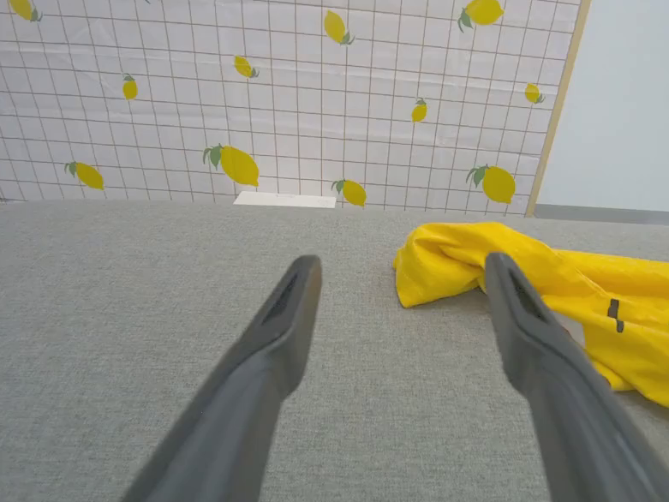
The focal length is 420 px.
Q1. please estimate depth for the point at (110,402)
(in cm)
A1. ~23.8 cm

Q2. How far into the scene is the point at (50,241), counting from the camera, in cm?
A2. ~38.6 cm

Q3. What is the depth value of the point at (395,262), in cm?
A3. ~33.0 cm

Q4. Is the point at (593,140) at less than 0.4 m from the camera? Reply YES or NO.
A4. NO

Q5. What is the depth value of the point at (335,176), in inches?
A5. ~37.2 in

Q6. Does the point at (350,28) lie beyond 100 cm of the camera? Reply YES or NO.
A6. NO

